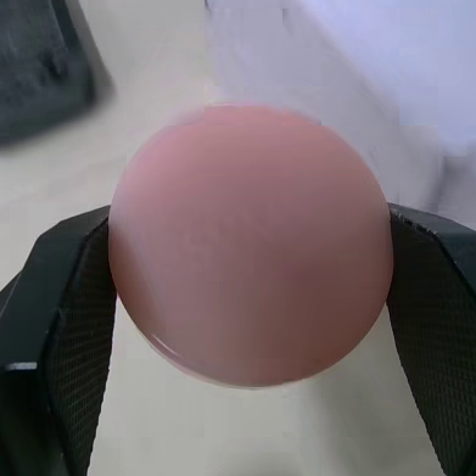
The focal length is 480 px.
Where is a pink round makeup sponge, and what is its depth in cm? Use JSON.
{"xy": [251, 263], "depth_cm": 7.7}
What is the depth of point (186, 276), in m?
0.08
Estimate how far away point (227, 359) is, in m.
0.08
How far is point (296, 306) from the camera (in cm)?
7.6
